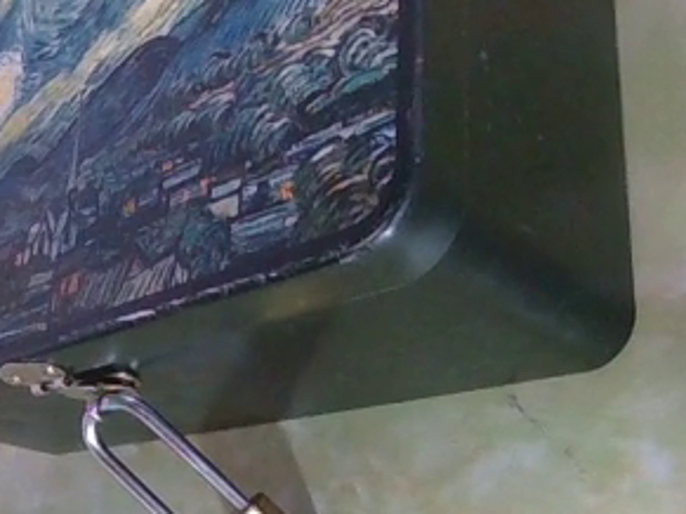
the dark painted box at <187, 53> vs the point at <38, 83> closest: dark painted box at <187, 53>
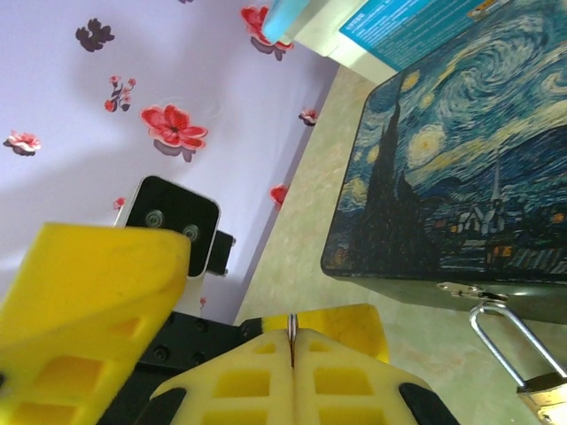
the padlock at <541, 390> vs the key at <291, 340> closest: key
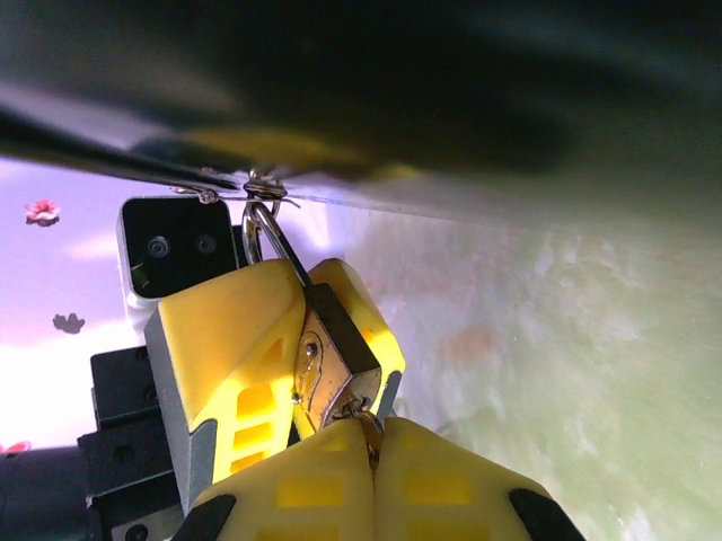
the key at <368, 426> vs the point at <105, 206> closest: key at <368, 426>
